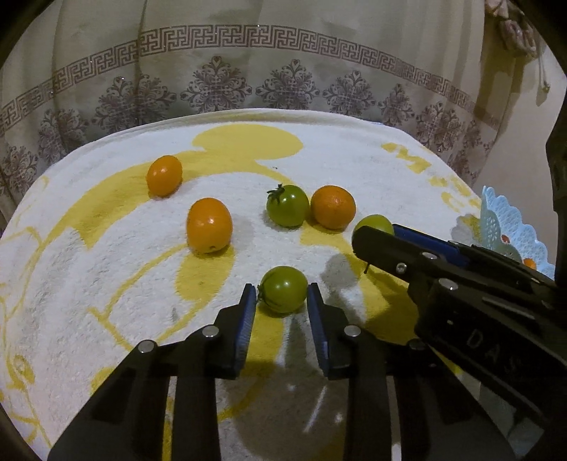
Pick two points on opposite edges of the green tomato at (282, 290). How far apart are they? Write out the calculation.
Physical size ≈ 2.7 cm
Opposite edges: (272, 309), (294, 268)
Size in pixels = √((294 - 272)² + (309 - 268)²) = 47 px
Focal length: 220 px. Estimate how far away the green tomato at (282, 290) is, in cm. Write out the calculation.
Distance from the camera = focal length × physical size / size in pixels = 220 × 2.7 / 47 = 12.6 cm
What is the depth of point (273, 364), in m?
0.11
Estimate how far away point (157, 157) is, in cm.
23.1
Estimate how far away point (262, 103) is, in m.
0.40
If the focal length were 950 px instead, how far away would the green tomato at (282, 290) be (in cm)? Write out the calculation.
Distance from the camera = focal length × physical size / size in pixels = 950 × 2.7 / 47 = 54.6 cm
